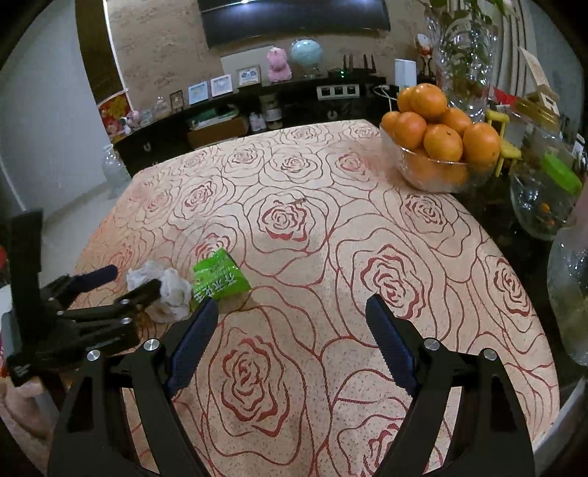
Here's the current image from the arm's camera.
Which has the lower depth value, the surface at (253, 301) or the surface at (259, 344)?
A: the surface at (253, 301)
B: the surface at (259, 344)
B
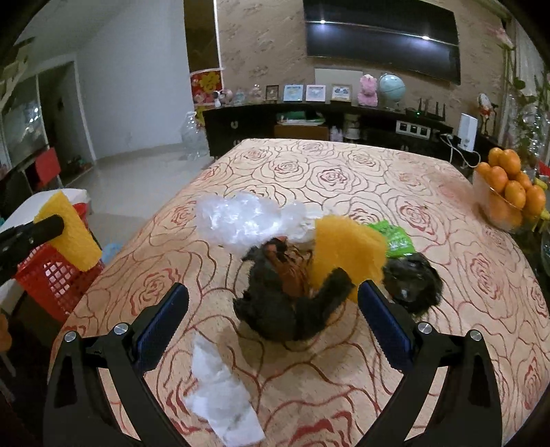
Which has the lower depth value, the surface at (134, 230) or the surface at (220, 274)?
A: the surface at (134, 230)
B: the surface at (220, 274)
B
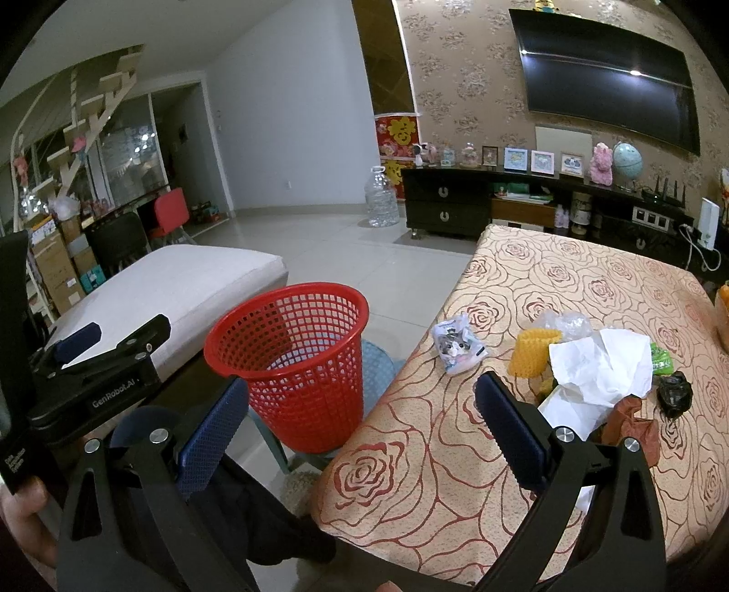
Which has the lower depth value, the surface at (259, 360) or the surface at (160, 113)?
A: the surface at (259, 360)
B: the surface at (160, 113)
A
